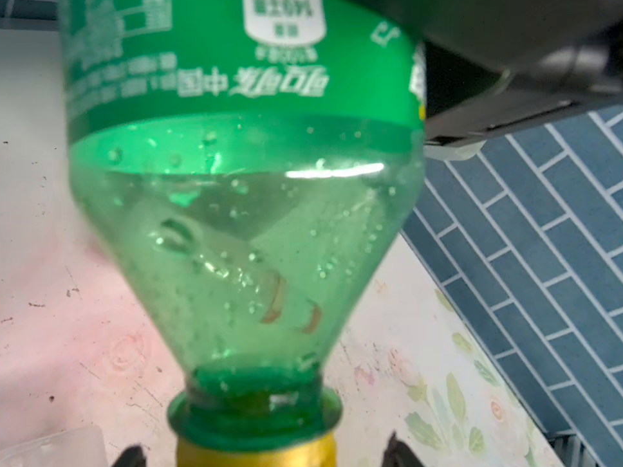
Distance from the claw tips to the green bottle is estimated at 0.075 m.
